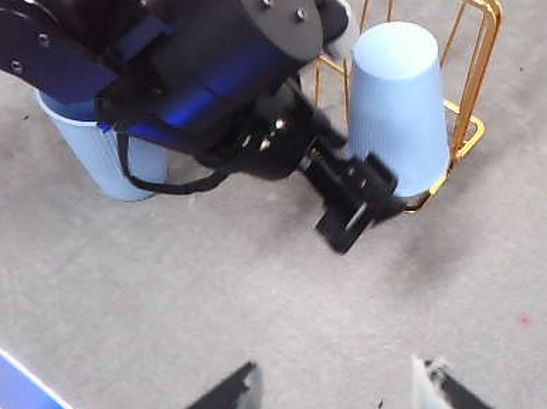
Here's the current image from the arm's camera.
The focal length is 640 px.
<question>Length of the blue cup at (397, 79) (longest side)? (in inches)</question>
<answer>5.2 in</answer>
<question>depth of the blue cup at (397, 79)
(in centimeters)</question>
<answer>40.6 cm</answer>
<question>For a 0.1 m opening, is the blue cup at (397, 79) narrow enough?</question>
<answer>yes</answer>
